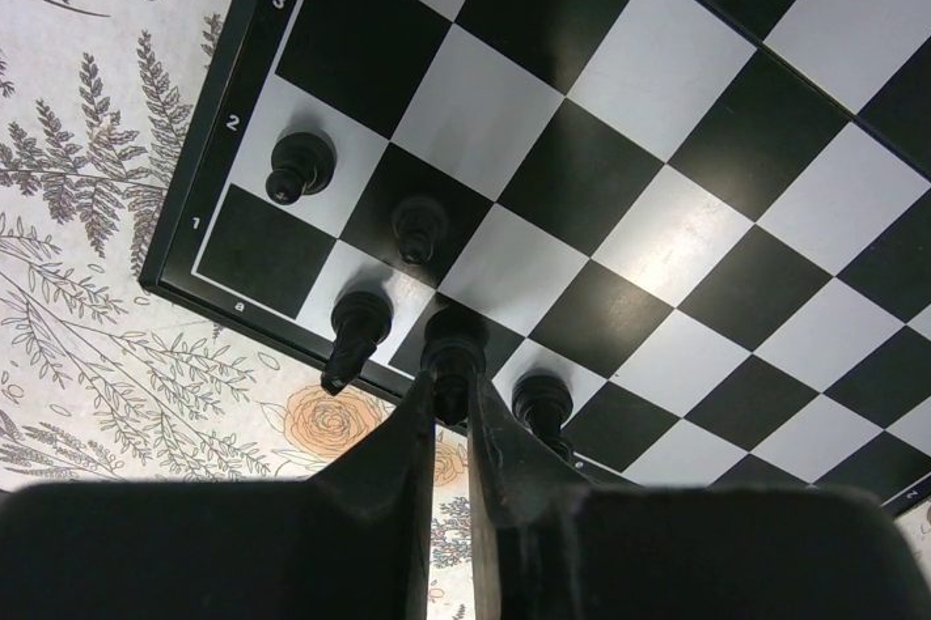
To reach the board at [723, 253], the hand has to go right.
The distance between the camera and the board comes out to 15.7 centimeters.
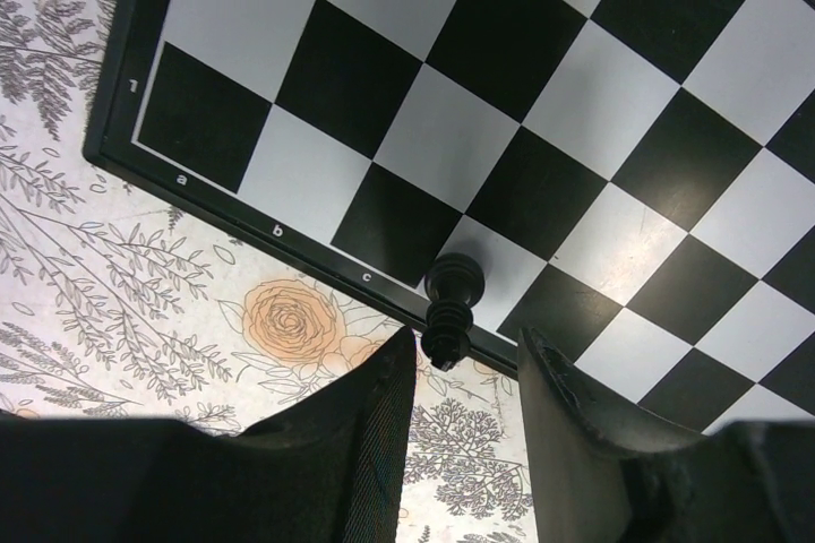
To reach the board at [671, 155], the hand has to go right.
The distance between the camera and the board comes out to 14.2 centimeters.
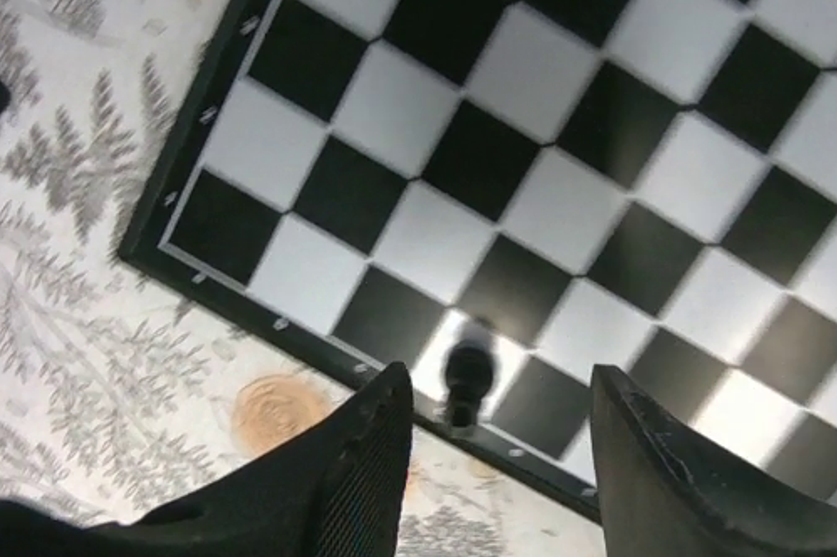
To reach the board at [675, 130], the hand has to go right.
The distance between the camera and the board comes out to 23.0 centimeters.
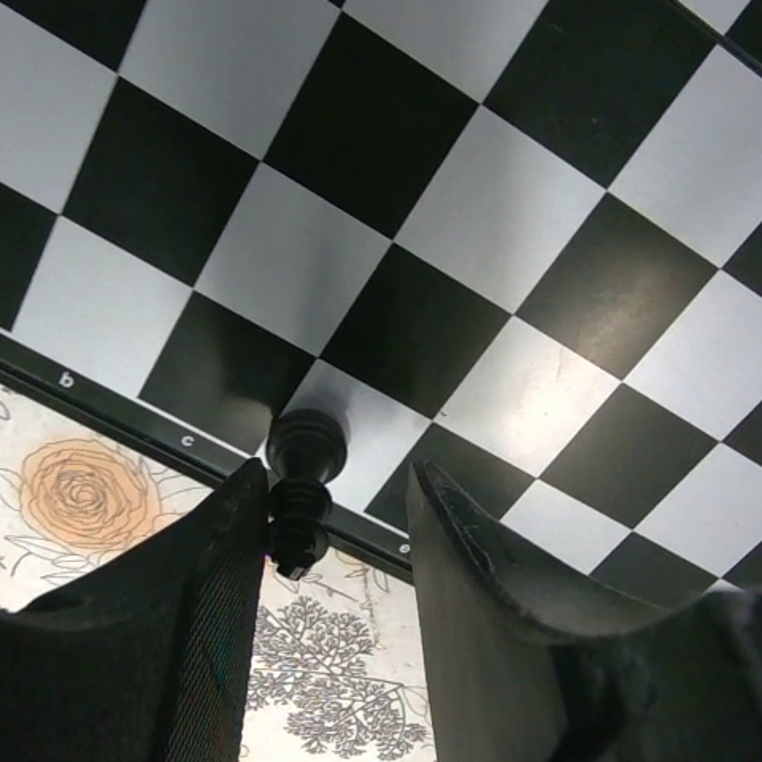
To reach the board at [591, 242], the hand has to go right.
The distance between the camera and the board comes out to 14.4 centimeters.
